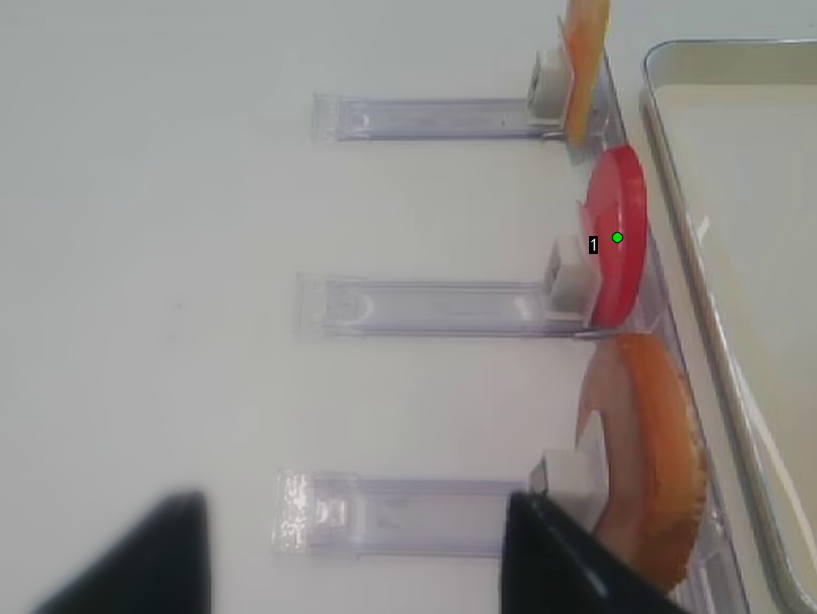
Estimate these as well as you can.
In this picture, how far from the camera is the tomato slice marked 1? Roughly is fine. 13 inches.
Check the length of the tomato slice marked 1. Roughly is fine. 3 inches.
